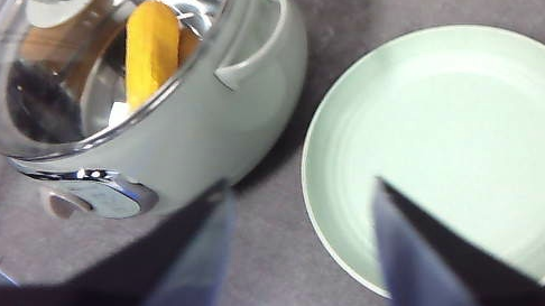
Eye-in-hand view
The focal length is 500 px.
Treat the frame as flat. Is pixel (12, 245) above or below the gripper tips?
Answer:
In the frame, pixel (12, 245) is below the gripper tips.
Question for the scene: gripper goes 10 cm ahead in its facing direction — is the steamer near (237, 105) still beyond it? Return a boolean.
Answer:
true
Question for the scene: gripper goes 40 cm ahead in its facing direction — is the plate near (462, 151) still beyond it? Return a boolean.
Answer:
false
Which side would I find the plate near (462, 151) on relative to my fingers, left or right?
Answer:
Pretty sure it's right.
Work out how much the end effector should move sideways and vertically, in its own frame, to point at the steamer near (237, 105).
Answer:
It's 45 mm to the left and 62 mm down in the gripper's frame.
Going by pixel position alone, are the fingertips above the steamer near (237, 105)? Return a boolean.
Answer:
False.
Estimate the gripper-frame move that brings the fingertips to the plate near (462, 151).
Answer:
The hand-frame displacement from the fingertips to the plate near (462, 151) is 111 mm to the right, 93 mm down and 197 mm forward.
